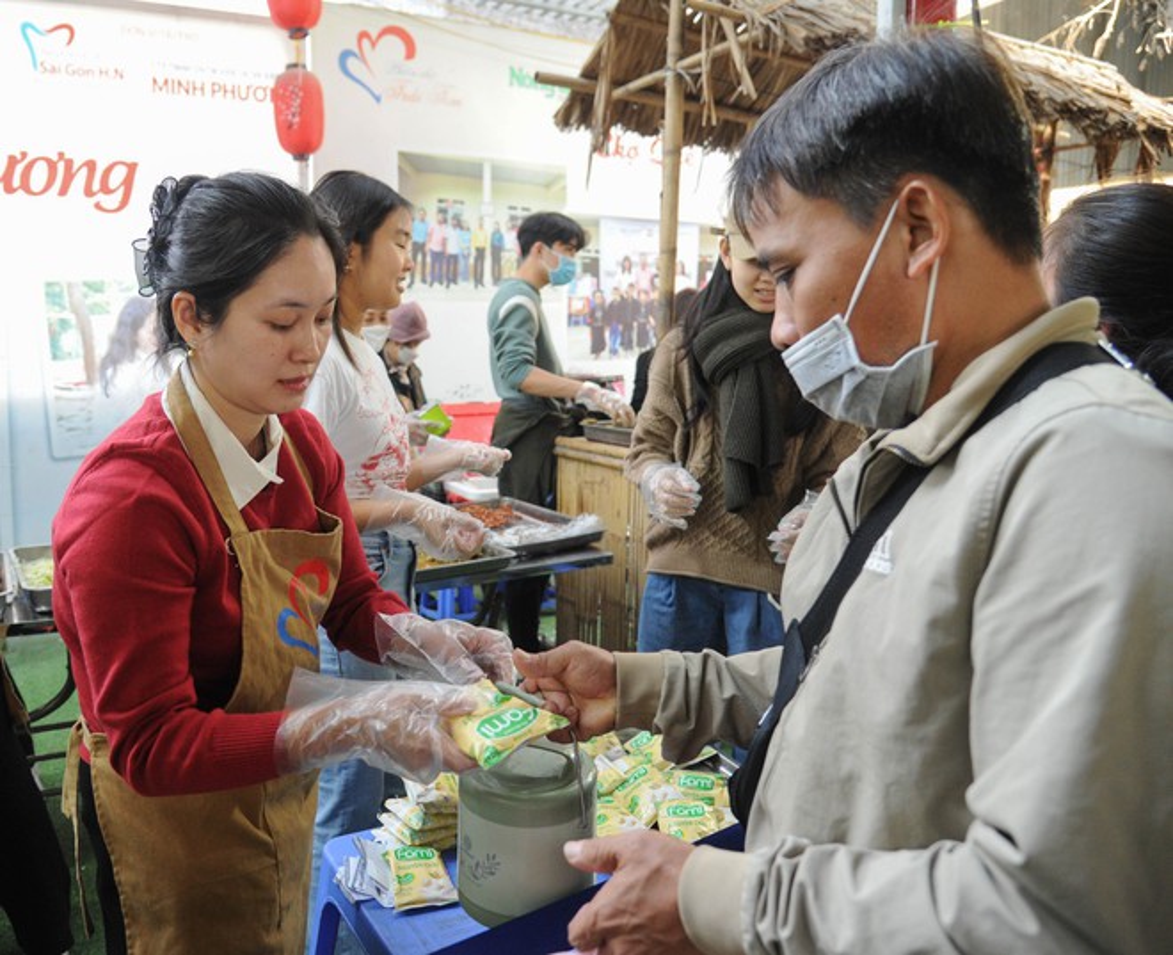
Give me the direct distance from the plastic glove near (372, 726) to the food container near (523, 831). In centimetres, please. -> Best guess: 18.2 centimetres.
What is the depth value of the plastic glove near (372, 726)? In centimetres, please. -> Estimated at 118.5 centimetres.
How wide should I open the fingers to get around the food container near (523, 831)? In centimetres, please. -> It's about 13.9 centimetres across.
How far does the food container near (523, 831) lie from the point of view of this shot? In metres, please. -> The camera is 1.124 metres from the food container near (523, 831).
